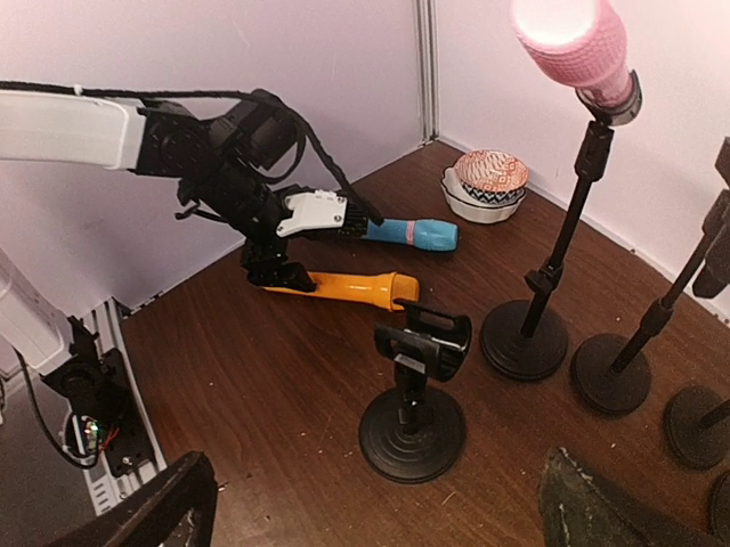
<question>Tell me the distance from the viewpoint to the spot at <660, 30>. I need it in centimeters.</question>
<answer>~33.1 cm</answer>
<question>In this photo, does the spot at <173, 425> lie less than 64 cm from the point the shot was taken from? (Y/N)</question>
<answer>Y</answer>
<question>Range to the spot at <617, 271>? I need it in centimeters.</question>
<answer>~50.4 cm</answer>
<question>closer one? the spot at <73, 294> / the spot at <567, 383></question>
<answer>the spot at <567, 383></answer>
